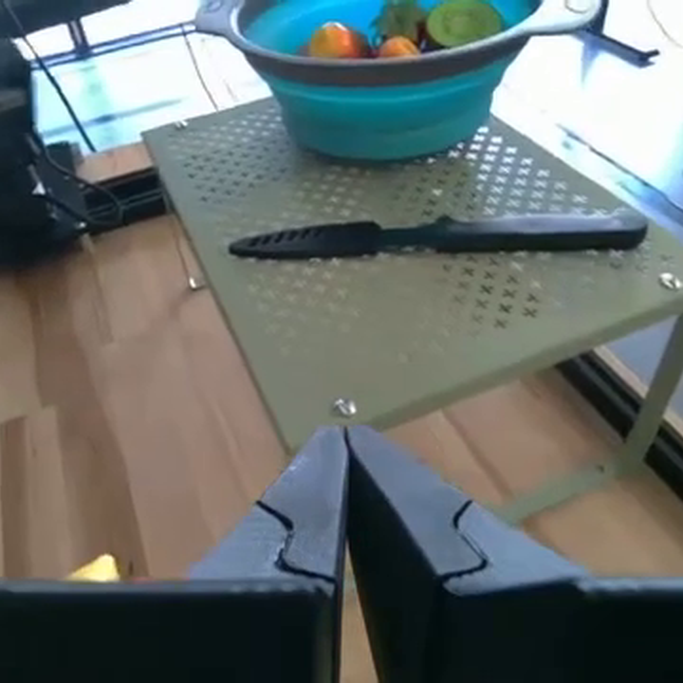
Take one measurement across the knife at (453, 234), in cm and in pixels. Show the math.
Actual span ≈ 21.6 cm
Opposite edges: (234, 241), (647, 229)
Span in pixels = √((647 − 234)² + (241 − 229)²) = 413 px
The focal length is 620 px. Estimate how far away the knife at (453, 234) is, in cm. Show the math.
Depth = focal length × actual span / span in pixels = 620 × 21.6 / 413 = 32.4 cm
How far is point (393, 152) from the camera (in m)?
0.374
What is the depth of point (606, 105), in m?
2.436
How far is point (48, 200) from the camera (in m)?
0.623
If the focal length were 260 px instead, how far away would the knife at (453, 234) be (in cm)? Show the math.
Depth = focal length × actual span / span in pixels = 260 × 21.6 / 413 = 13.6 cm
